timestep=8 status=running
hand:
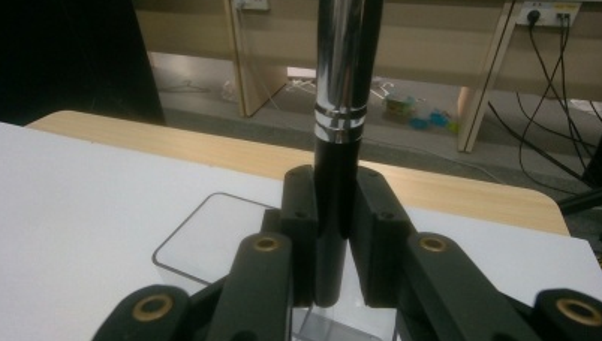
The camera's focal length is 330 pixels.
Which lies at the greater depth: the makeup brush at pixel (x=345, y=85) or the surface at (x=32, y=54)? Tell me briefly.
Looks like the surface at (x=32, y=54).
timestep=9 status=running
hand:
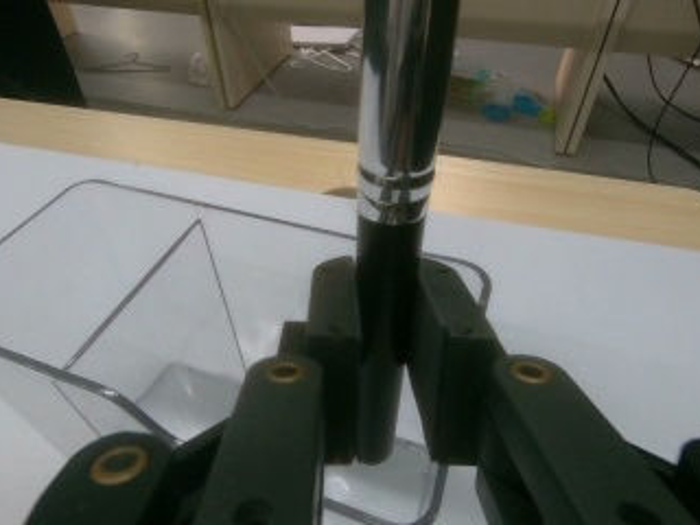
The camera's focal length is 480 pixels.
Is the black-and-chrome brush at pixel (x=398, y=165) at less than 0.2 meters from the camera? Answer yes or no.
yes
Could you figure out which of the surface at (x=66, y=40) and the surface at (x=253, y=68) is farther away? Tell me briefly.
The surface at (x=66, y=40).
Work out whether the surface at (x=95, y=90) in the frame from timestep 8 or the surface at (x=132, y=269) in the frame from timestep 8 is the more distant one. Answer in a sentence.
The surface at (x=95, y=90) in the frame from timestep 8 is further.
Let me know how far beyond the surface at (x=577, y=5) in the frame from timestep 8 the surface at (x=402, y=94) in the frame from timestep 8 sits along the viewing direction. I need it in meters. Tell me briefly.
Around 0.871 meters, I think.
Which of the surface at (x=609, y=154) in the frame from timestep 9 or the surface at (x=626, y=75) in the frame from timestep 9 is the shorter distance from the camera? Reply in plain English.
Looks like the surface at (x=609, y=154) in the frame from timestep 9.
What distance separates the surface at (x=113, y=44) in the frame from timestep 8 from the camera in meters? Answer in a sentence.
I'd say 1.270 meters.
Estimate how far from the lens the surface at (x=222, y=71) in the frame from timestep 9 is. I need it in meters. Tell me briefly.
Maybe 1.671 meters.
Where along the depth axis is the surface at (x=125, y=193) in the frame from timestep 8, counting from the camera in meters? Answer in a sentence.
It's roughly 0.373 meters from the lens.
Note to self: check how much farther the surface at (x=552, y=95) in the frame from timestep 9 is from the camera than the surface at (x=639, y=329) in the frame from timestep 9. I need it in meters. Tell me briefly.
Roughly 1.568 meters.
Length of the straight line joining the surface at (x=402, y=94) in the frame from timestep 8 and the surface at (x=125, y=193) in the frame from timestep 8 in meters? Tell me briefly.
Best guess: 1.879 meters.
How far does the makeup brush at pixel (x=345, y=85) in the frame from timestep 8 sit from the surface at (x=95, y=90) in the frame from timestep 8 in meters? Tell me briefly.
roughly 1.505 meters
